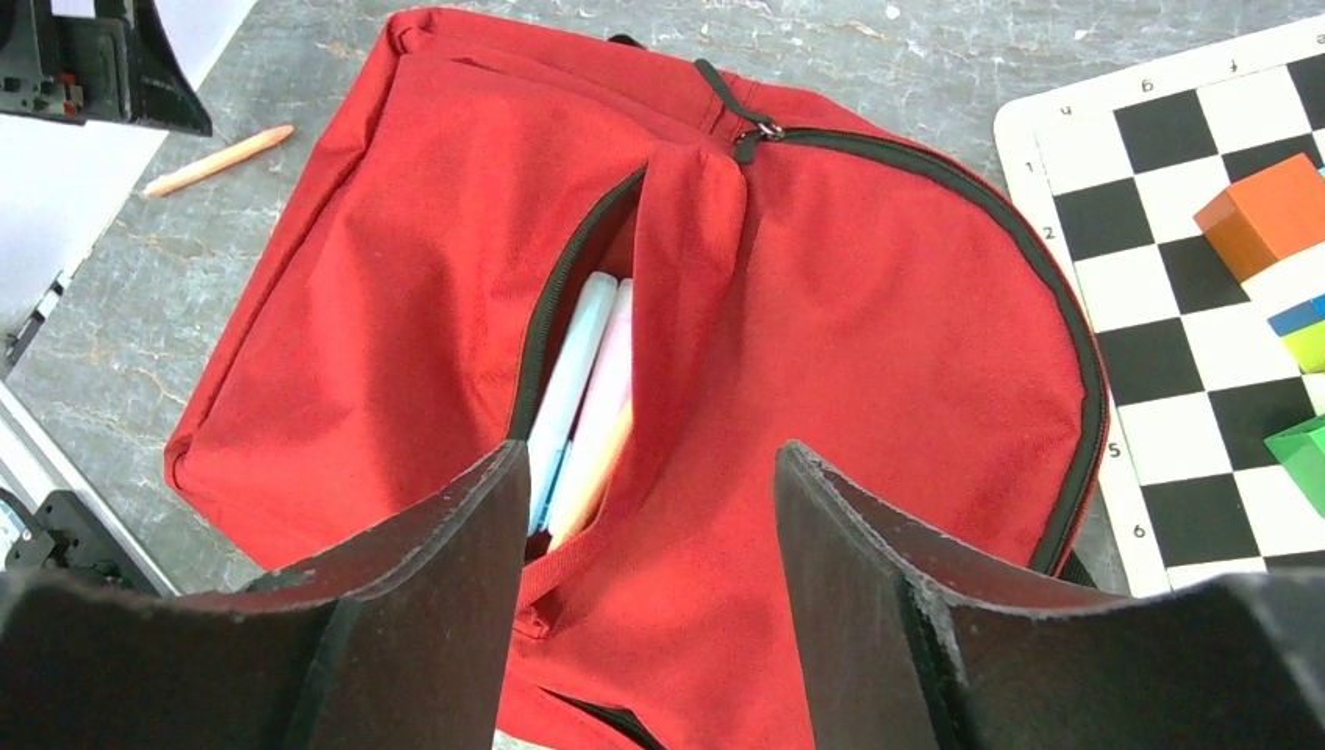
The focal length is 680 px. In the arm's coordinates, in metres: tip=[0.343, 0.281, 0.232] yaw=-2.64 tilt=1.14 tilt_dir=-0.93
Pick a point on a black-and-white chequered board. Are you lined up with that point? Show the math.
Black-and-white chequered board: at (1124, 147)
Where the gripper would land if lowered straight down: (755, 496)
Offset right in the picture ≈ 0.184 m
Offset up in the picture ≈ 0.173 m
Picture right, in the arm's axes = (cos(yaw), sin(yaw)) = (cos(-2.64), sin(-2.64)) = (-0.877, -0.481)
Picture up, in the arm's axes = (-sin(yaw), cos(yaw)) = (0.481, -0.877)
Move = offset right * picture right + offset up * picture up = 0.184 * (-0.877, -0.481) + 0.173 * (0.481, -0.877) = (-0.078, -0.240) m
Goal = tip + move = (0.343, 0.281) + (-0.078, -0.240) = (0.265, 0.041) m
Distance to move = sqrt((-0.078)^2 + (-0.240)^2) = 0.252 m
Lined up (within 0.02 m)? 0.252 >= 0.02, so no
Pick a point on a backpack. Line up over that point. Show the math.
Backpack: at (536, 157)
Where the gripper would land if lowered straight down: (755, 496)
Offset right in the picture ≈ -0.082 m
Offset up in the picture ≈ 0.143 m
Picture right, in the arm's axes = (cos(yaw), sin(yaw)) = (cos(-2.64), sin(-2.64)) = (-0.877, -0.481)
Picture up, in the arm's axes = (-sin(yaw), cos(yaw)) = (0.481, -0.877)
Move = offset right * picture right + offset up * picture up = -0.082 * (-0.877, -0.481) + 0.143 * (0.481, -0.877) = (0.141, -0.086) m
Goal = tip + move = (0.343, 0.281) + (0.141, -0.086) = (0.484, 0.195) m
Distance to move = sqrt(0.141^2 + (-0.086)^2) = 0.165 m
Already lined up (within 0.02 m)? 0.165 >= 0.02, so no
